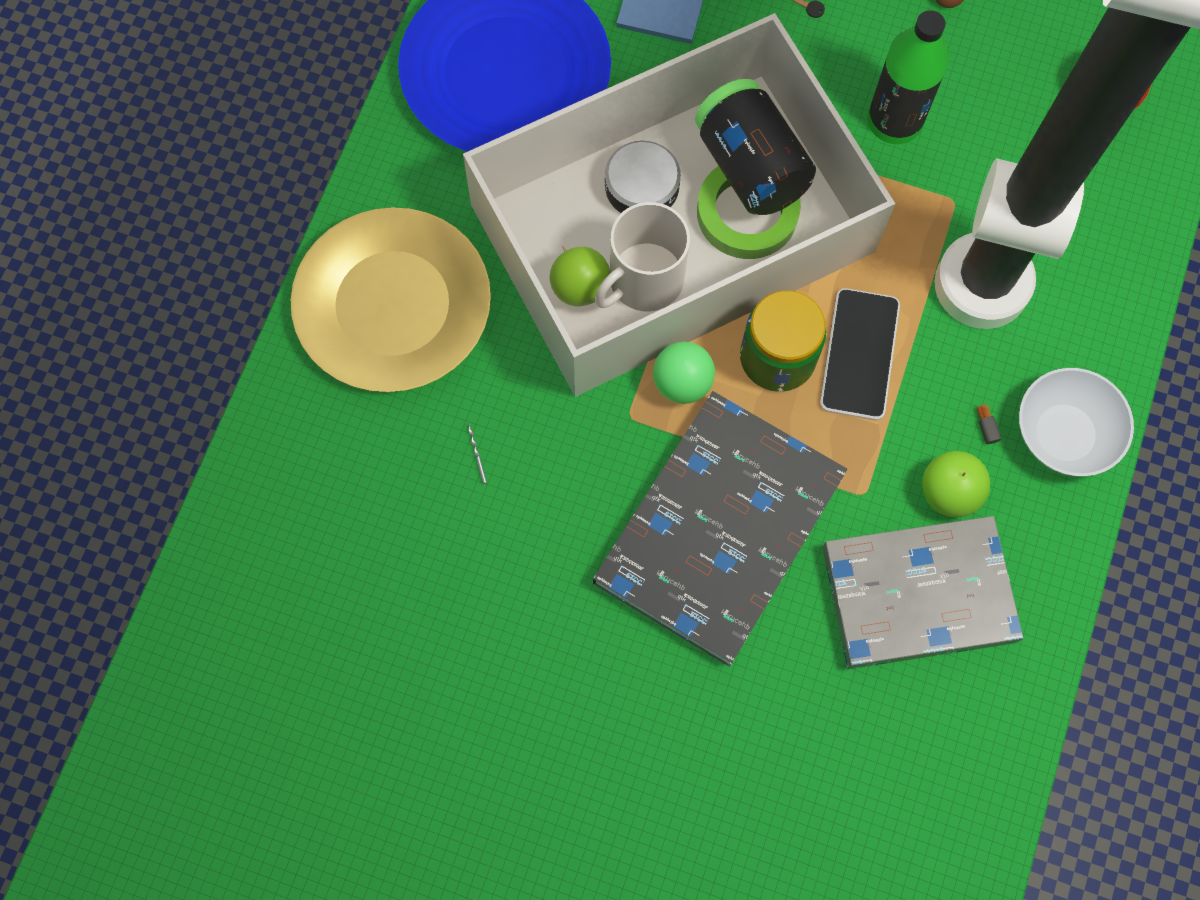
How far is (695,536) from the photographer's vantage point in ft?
5.335

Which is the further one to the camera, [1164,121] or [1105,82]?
[1164,121]

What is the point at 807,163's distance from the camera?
1.667 m

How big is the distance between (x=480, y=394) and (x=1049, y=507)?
2.049ft

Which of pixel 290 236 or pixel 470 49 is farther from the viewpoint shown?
pixel 290 236

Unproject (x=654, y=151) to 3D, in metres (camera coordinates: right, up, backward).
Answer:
(0.061, 0.335, -1.747)

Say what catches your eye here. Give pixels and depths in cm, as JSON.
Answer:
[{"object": "book", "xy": [720, 527], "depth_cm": 162.9}, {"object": "bottle", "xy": [909, 80], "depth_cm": 166.8}]

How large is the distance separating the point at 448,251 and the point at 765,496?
0.448 metres

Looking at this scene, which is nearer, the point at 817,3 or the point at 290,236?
the point at 817,3

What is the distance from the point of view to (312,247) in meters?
1.731

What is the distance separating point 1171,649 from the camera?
2.470 m

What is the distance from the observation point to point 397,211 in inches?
68.73

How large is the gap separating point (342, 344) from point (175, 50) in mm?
1326

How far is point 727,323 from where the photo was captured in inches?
67.92

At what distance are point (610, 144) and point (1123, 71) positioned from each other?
687mm

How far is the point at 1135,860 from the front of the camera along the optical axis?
2371mm

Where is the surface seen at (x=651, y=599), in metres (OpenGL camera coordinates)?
(0.053, -0.154, -1.605)

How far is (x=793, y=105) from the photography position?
176.5 centimetres
